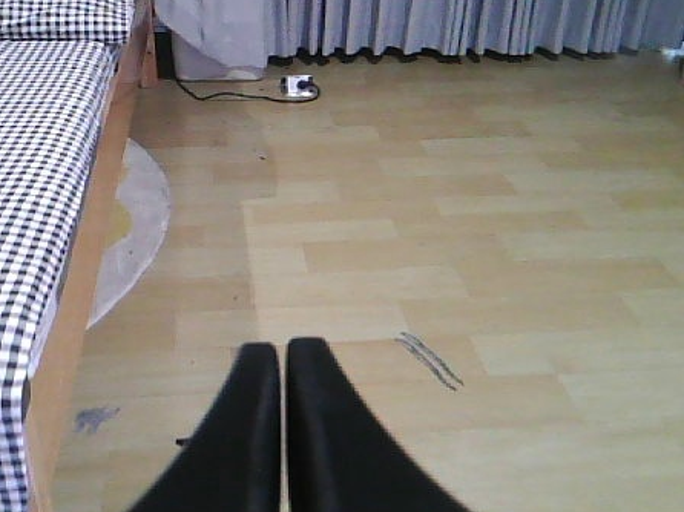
the surface at (289,428) ↔ the surface at (355,331) distance: 1.50 meters
lens-to-surface at (502,428) distance: 1.40 meters
the surface at (289,428)/the surface at (261,55) farther from lens: the surface at (261,55)
